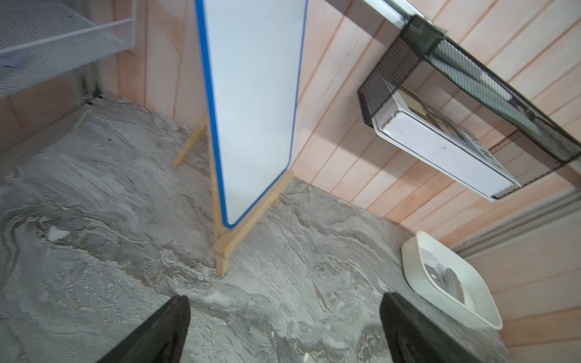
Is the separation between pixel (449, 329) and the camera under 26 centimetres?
Nope
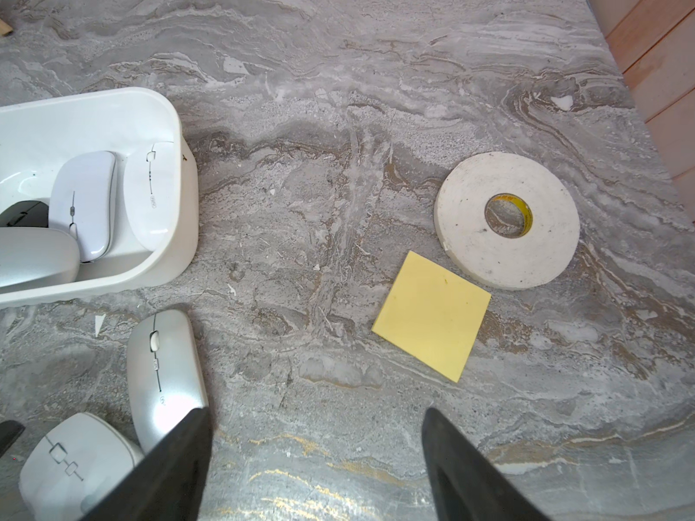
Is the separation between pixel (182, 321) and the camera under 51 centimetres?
Yep
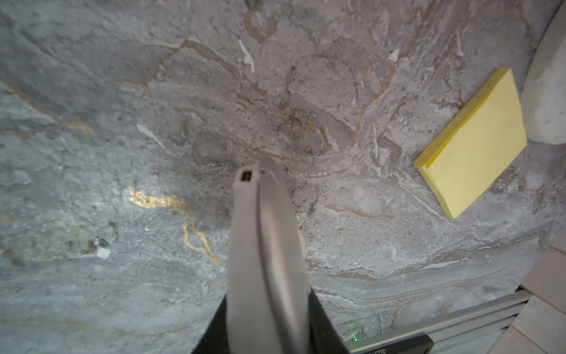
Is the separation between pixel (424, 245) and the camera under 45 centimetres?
Yep
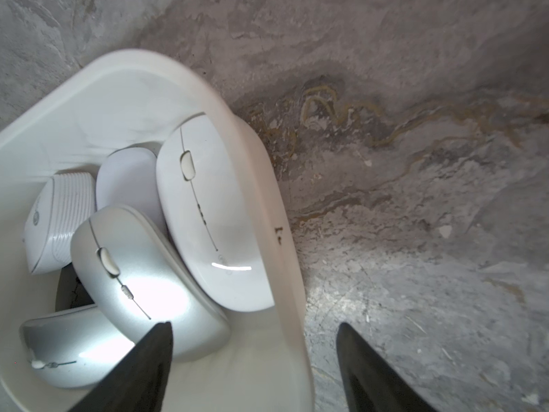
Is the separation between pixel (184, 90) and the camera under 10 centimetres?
Yep
